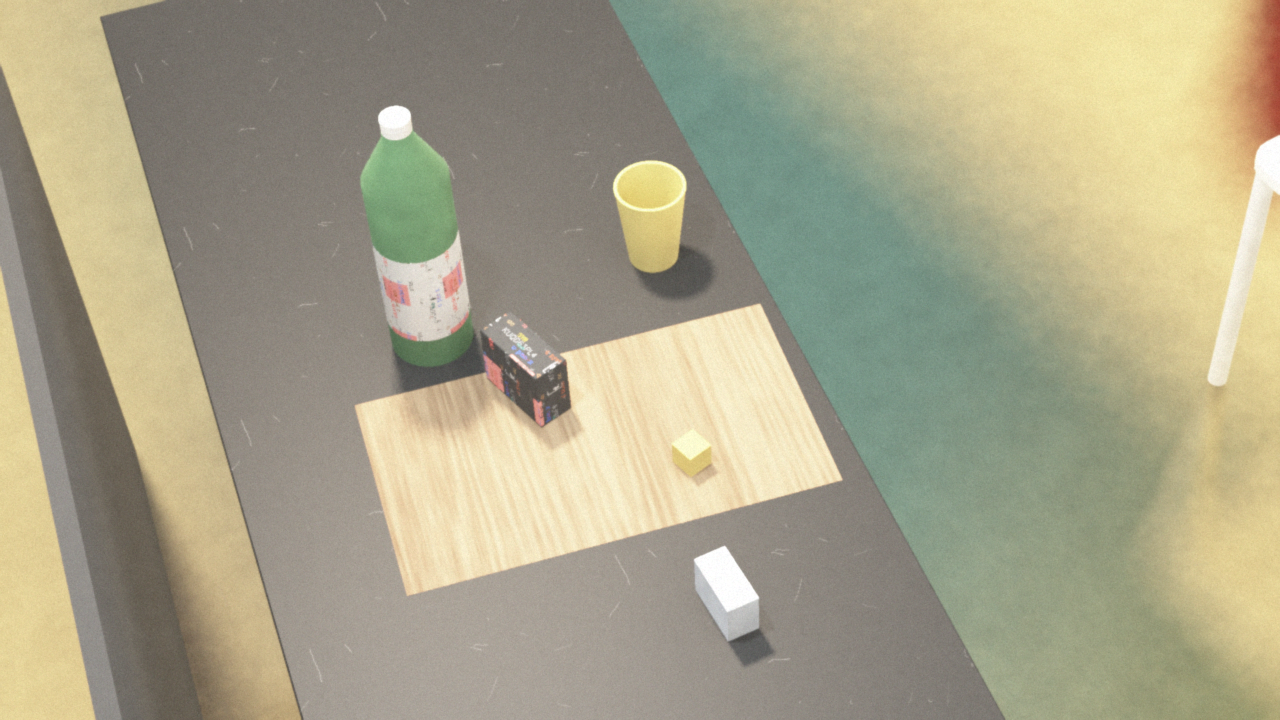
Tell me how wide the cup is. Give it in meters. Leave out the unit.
0.06

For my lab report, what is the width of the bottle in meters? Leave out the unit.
0.09

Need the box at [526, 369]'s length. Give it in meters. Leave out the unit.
0.12

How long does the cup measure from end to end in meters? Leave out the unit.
0.12

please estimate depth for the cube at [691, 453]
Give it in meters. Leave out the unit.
2.10

